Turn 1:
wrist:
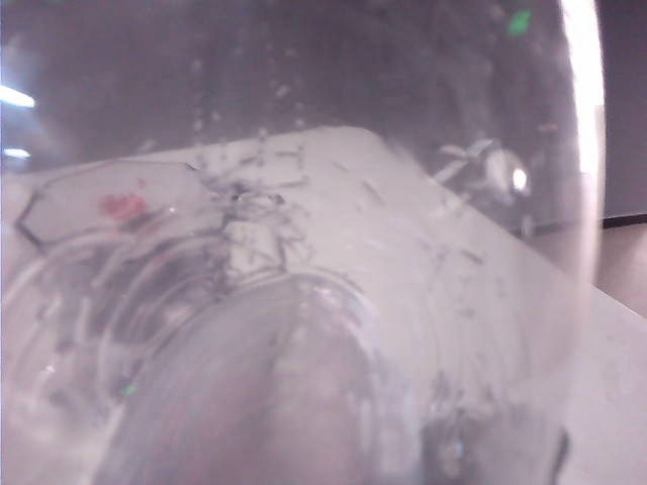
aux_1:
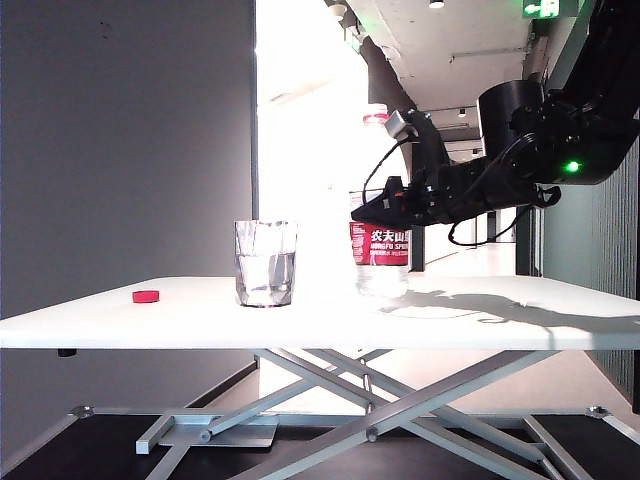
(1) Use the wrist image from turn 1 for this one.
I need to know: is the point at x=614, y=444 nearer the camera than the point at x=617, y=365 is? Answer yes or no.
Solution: Yes.
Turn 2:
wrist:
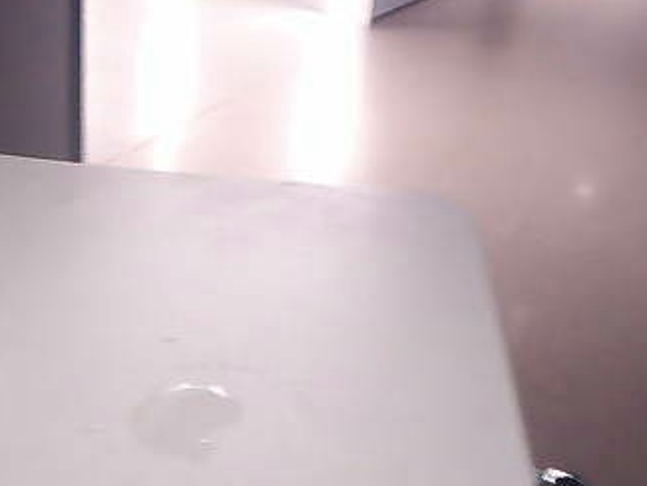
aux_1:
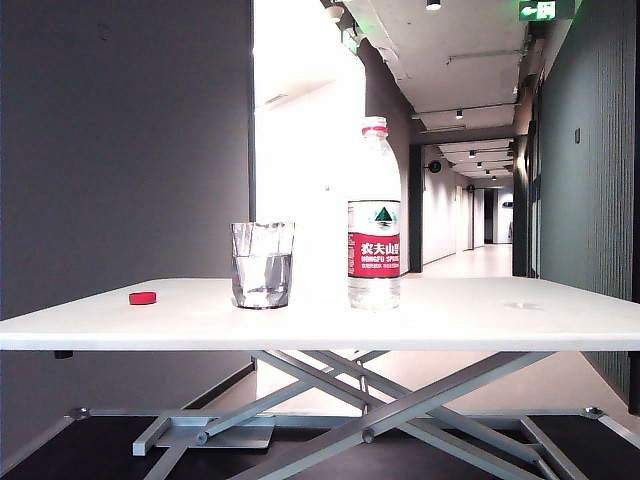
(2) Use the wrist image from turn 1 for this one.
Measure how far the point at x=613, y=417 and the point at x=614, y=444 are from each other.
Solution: 1.8 cm.
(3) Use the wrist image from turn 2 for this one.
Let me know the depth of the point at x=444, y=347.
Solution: 49.2 cm.
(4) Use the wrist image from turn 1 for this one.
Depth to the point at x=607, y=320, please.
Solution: 32.6 cm.
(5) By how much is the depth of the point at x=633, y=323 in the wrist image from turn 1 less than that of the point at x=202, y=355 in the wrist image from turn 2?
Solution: 12.8 cm.
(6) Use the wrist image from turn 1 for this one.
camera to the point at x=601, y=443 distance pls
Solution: 24.4 cm.
